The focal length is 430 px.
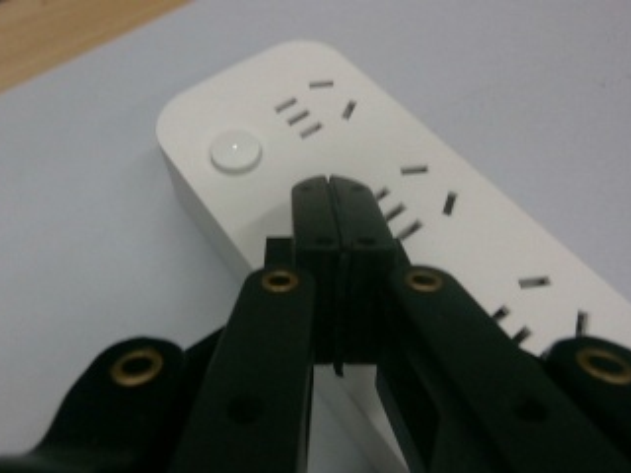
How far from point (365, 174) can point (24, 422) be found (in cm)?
11.9

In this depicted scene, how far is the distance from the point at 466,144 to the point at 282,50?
0.077 m

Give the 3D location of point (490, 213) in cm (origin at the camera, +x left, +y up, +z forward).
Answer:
(-4.7, 0.6, 11.7)

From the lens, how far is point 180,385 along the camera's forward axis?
59mm

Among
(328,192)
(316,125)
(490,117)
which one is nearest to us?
(328,192)

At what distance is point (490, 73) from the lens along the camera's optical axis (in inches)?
7.28

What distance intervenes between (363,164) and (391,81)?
0.245 ft

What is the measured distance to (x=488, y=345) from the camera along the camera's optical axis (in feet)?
0.205

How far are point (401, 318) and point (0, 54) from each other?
247 mm

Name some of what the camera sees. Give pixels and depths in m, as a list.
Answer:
- round button (235, 152): 0.123 m

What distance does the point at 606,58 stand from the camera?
19.1 cm

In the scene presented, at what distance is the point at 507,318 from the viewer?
104mm

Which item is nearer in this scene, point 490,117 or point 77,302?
point 77,302

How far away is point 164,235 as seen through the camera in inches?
5.66

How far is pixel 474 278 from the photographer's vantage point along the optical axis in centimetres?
10.8

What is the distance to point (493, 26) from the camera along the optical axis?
0.655 ft

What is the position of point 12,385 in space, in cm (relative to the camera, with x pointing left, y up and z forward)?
(8.8, -4.3, 12.0)

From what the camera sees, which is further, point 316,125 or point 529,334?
point 316,125
